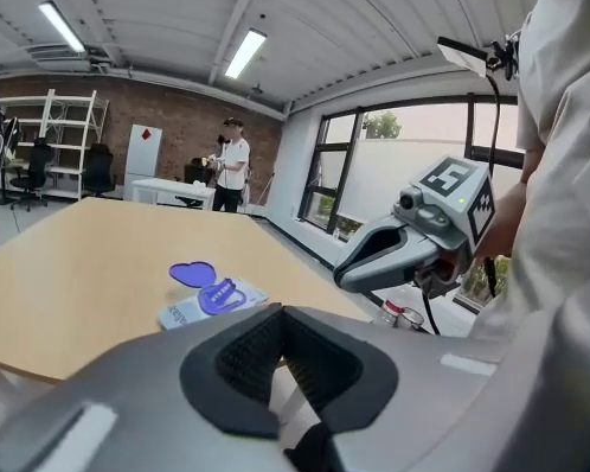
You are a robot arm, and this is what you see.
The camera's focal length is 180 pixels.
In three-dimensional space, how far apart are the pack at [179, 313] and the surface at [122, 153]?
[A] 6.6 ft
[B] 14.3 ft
B
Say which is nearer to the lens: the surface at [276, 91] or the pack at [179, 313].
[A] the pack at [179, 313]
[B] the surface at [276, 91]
A
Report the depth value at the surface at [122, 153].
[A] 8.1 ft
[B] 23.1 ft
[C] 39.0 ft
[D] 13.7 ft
A
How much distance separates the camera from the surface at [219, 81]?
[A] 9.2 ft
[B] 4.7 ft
A
